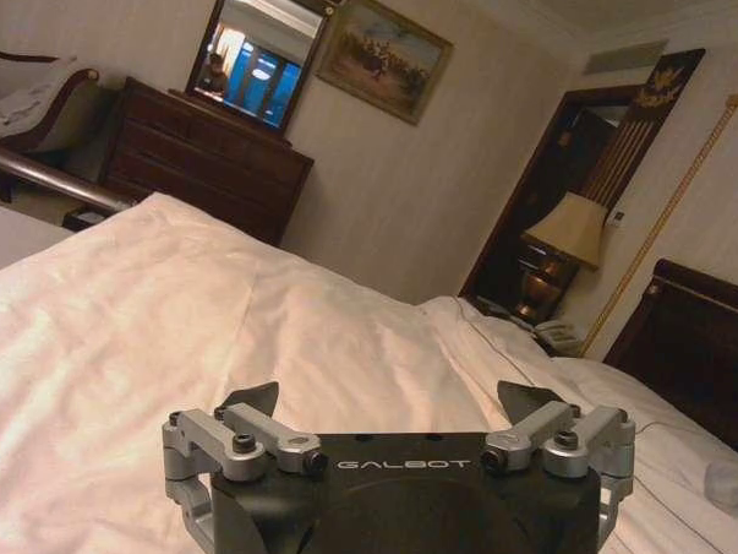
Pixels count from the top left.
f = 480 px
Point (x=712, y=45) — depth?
95 inches
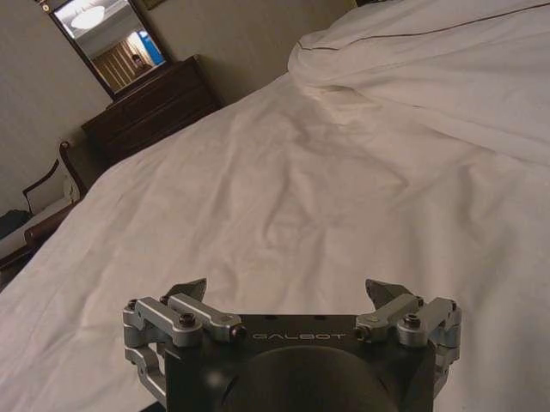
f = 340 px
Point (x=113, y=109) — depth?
110 inches
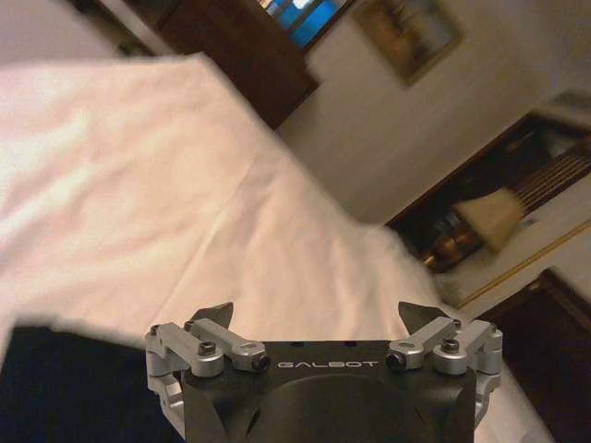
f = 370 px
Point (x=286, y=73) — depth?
106 inches
